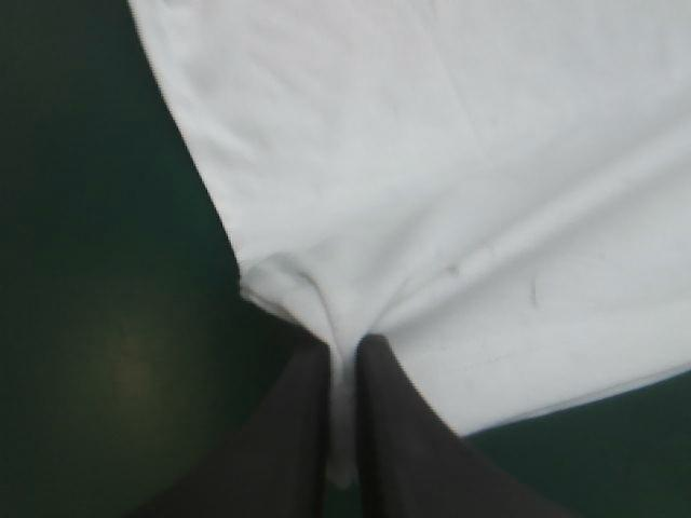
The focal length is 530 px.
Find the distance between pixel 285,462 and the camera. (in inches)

Looks like 2.8 in.

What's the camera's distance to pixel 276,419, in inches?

That's 3.2 in.

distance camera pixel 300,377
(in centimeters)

Depth: 9.5 cm.

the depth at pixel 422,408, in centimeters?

It's 8.4 cm away.

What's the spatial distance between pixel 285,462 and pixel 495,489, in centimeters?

Somewhere around 2.6 cm.

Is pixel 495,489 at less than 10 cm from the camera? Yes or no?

Yes

